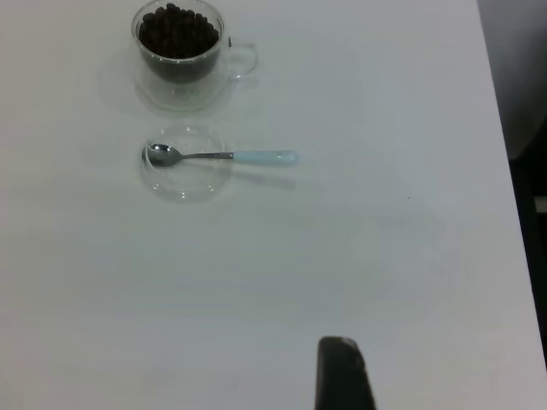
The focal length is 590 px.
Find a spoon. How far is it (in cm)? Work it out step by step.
Position in the image: (162, 154)
Opposite edges: (142, 154), (297, 154)
Size in the image = 297 - 142 = 155 px
True size ≈ 14.8 cm
Depth = focal length · true size / size in the image = 590 · 14.8 / 155 = 56.3 cm
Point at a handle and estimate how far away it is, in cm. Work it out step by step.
Position in the image: (259, 158)
Opposite edges: (232, 158), (297, 158)
Size in the image = 297 - 232 = 65 px
True size ≈ 6.2 cm
Depth = focal length · true size / size in the image = 590 · 6.2 / 65 = 56.3 cm
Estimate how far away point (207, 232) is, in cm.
52.3
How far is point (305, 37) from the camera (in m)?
0.648
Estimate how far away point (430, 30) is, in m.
0.662
